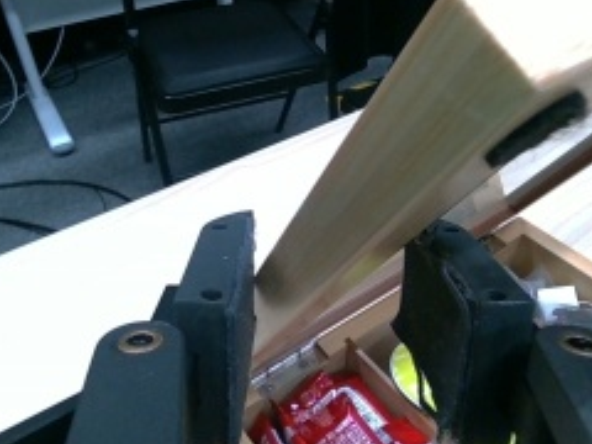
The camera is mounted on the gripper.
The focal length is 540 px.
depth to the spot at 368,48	164.1 cm.
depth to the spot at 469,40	5.3 cm.
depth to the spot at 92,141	173.1 cm.
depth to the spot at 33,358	34.7 cm.
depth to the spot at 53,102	192.0 cm.
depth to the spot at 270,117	182.4 cm.
